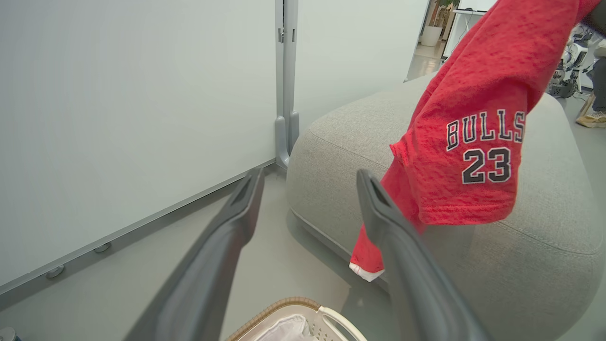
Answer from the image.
**Question:** Pixel (196, 195) and pixel (439, 122): which one is nearer to the camera?
**Answer:** pixel (439, 122)

**Question:** Range to pixel (467, 235)? Roughly is fine.
**Answer:** 328 millimetres

**Question:** I'm trying to figure out how much farther back pixel (489, 96) is than pixel (370, 229). Any idea? Roughly is fine.
**Answer:** 97 millimetres

**Question:** Please report the distance between the lens and pixel (49, 214). Roughly is fine.
**Answer:** 434 millimetres

**Question:** What distance separates pixel (531, 254) from the camera? Roughly is fine.
**Answer:** 291 millimetres

